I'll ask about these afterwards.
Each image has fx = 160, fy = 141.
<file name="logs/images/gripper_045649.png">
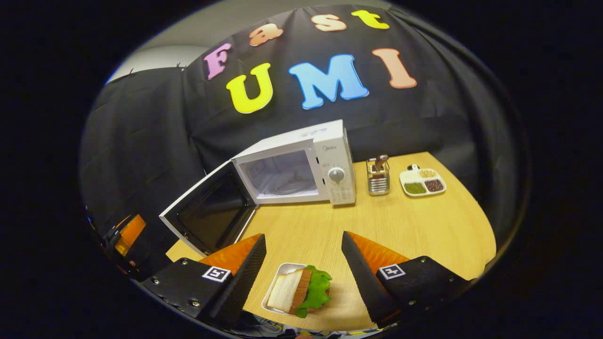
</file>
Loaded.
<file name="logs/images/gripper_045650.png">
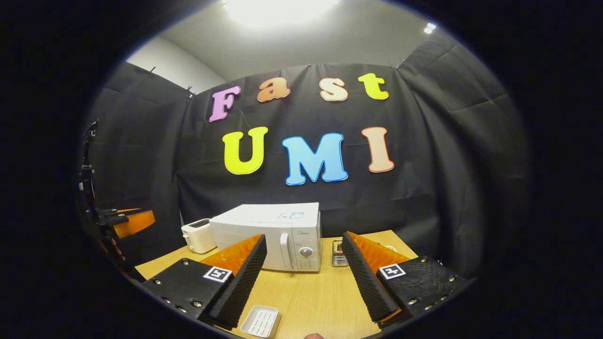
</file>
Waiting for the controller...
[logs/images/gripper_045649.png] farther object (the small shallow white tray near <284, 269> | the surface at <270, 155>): the surface at <270, 155>
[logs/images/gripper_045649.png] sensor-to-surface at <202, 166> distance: 38.7 inches
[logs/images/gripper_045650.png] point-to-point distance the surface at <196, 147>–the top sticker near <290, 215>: 35.9 inches
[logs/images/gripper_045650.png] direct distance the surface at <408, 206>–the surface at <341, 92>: 35.5 inches
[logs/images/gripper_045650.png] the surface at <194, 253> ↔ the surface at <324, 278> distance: 24.6 inches
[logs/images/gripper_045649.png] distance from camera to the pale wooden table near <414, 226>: 11.3 inches
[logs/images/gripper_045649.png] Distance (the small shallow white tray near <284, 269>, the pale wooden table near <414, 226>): 13.4 inches
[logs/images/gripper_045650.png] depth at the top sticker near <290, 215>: 20.6 inches
